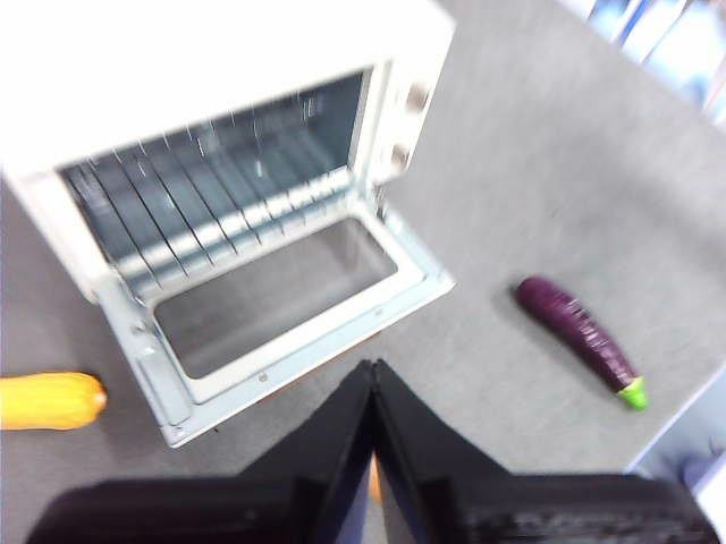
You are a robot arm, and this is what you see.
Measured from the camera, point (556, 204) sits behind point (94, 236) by 24.7 cm.
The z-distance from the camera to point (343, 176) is 54.8 cm.
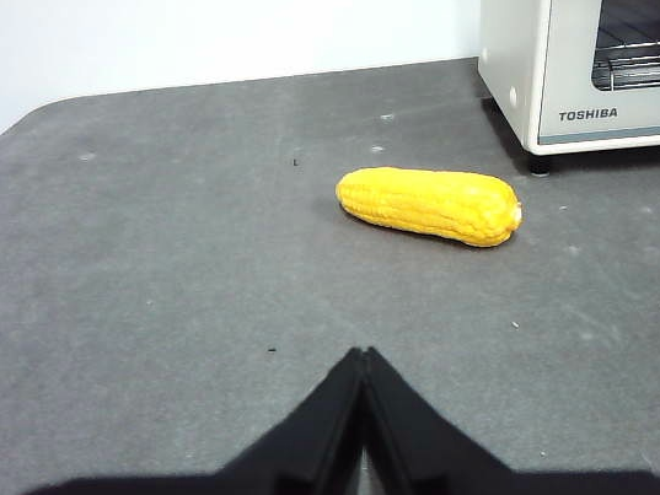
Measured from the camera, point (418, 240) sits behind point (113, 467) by 12.2 cm.
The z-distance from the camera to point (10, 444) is 27.2 cm.
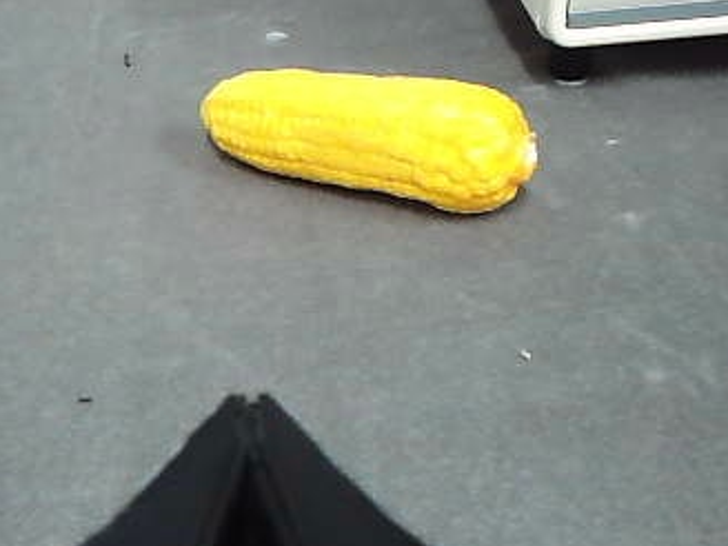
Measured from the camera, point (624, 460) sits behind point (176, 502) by 17.9 cm.
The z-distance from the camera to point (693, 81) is 44.6 cm.
